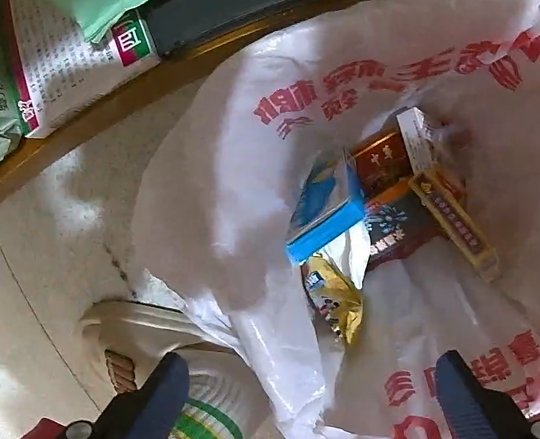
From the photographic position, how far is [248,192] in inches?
6.70

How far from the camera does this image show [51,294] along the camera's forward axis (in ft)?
1.293

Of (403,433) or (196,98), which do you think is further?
(403,433)

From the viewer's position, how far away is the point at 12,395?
44.1 cm

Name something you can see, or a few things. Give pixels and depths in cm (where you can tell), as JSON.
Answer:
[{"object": "yellow wrapper", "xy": [338, 304], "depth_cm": 28.3}, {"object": "blue box", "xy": [326, 220]}, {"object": "yellow box", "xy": [459, 226], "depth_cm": 23.6}, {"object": "red cigarette pack", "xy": [381, 162], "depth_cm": 31.5}, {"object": "wooden table", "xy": [85, 123], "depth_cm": 18.8}]

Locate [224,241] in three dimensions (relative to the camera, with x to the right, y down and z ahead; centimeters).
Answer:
(-1.8, 0.8, 14.3)

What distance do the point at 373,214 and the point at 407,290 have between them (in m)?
0.072

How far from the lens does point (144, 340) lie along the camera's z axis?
33.5 cm

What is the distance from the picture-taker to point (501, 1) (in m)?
0.115

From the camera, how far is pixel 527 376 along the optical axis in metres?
0.170

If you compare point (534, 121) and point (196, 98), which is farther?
point (534, 121)

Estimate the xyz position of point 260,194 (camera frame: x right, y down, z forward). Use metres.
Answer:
(-0.005, -0.012, 0.186)

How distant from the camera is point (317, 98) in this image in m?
0.197

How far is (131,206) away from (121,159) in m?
0.050

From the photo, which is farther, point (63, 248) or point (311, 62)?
point (63, 248)

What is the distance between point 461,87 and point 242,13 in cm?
16.9

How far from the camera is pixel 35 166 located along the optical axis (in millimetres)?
204

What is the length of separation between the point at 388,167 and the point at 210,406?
0.247m
